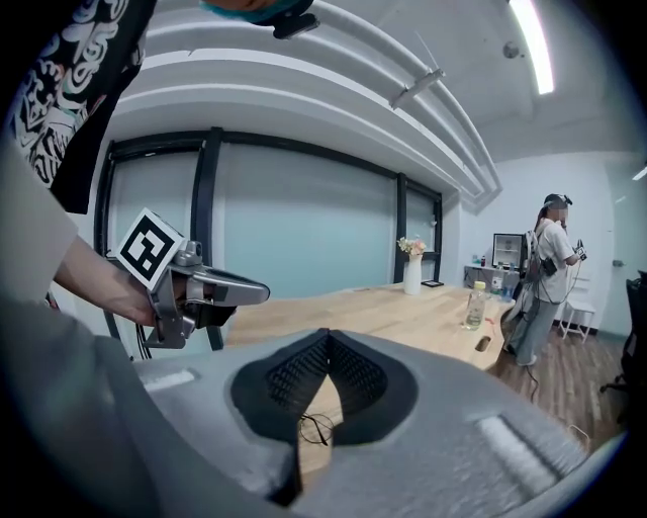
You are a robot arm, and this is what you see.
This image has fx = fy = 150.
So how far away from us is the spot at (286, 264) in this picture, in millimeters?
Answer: Around 1124 mm.
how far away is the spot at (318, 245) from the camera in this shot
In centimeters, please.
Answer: Around 122.4 cm.
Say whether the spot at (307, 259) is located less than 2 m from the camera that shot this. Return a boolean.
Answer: True
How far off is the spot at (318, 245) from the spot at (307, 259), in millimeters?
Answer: Around 146 mm.
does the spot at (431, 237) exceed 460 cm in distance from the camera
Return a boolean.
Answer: False
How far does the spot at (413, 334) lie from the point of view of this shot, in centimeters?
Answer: Around 43.9 cm.
